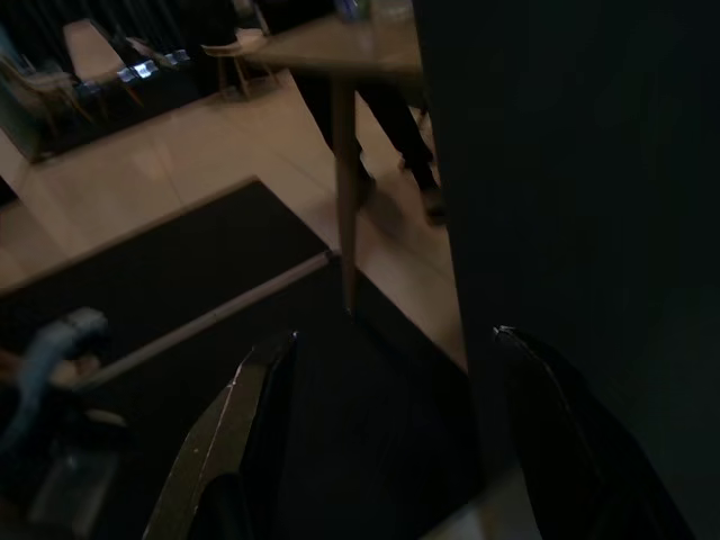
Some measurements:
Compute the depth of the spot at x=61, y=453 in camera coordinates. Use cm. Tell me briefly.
Depth: 43.2 cm.
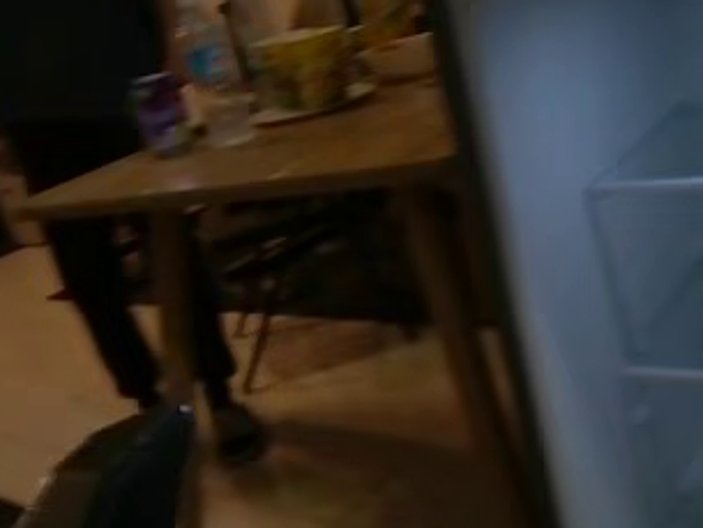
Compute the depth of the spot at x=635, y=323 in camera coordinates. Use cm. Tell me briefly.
Depth: 75.4 cm.
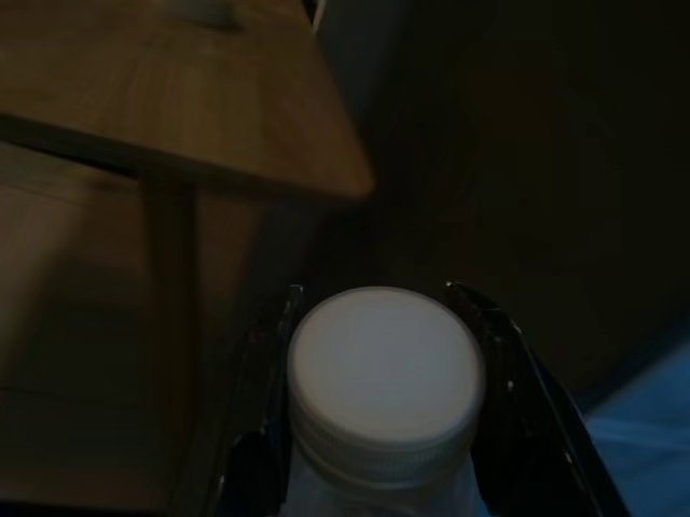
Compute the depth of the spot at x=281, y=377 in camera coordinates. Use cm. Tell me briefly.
Depth: 7.4 cm.
